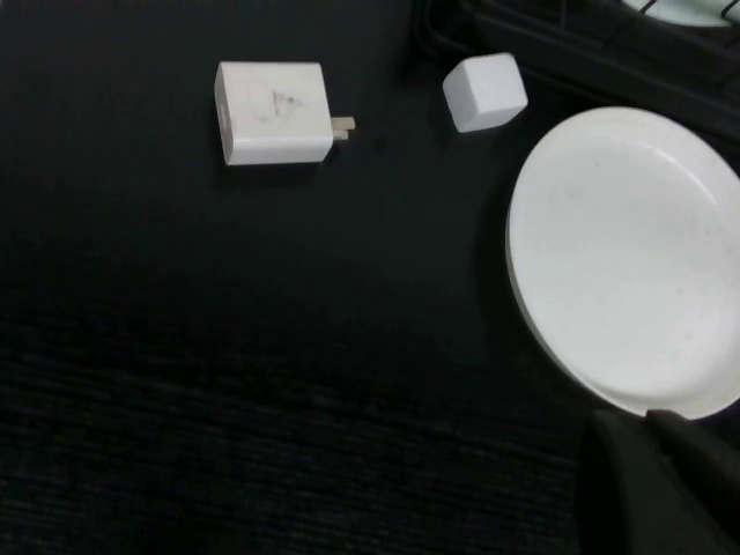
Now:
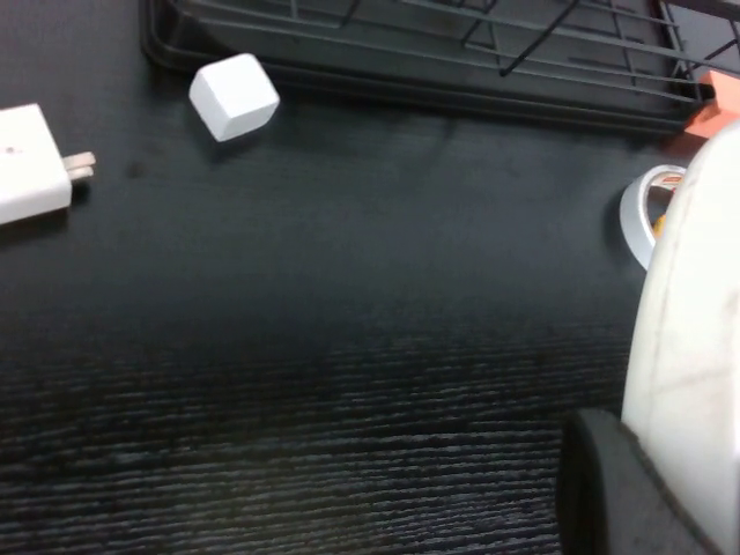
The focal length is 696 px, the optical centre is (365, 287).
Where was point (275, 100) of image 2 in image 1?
[524, 103]
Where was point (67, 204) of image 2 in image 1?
[321, 160]
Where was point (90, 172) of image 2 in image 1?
[345, 136]
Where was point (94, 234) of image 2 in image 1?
[335, 192]
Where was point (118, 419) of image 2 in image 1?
[321, 363]
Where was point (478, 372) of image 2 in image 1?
hidden
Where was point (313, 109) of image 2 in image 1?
[553, 120]
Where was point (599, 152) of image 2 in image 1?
out of view
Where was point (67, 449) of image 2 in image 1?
[275, 377]
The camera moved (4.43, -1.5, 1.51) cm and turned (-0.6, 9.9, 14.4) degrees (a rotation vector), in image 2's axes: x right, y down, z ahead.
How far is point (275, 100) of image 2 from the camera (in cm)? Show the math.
Match in image 1: (524, 103)
Lens distortion: small
With the camera's turn undone = (524, 103) rotated by (0.6, -9.9, -14.4) degrees = (352, 80)
Disparity in x = 352 − 275 = 77 px
Pixels from centre = 352 − 365 = -13 px
Depth = (focal length × move right − pixels from centre × move ahead) / disparity = (696 × 4.43 − (-13) × 1.51) / 77 = (3083.28 − (-19.63)) / 77 = 3102.91 / 77 = 40.3 cm
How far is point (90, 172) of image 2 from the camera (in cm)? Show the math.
Match in image 1: (345, 136)
Lens distortion: small
With the camera's turn undone = (345, 136) rotated by (0.6, -9.9, -14.4) degrees = (185, 150)
Disparity in x = 185 − 90 = 95 px
Pixels from centre = 185 − 365 = -180 px
Depth = (focal length × move right − pixels from centre × move ahead) / disparity = (696 × 4.43 − (-180) × 1.51) / 95 = (3083.28 − (-271.8)) / 95 = 3355.08 / 95 = 35.3 cm
